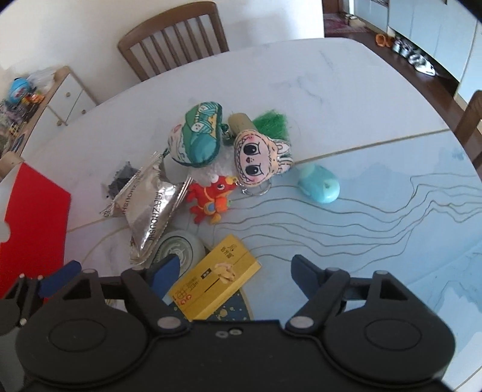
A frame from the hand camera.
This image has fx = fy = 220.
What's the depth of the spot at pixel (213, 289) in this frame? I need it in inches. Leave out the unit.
6.1
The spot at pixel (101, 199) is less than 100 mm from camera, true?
No.
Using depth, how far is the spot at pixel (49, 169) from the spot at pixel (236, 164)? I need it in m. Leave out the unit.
0.436
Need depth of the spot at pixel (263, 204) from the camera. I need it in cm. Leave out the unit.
20.7
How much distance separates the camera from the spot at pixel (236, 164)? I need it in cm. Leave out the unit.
20.0
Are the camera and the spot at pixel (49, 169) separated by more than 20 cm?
Yes.
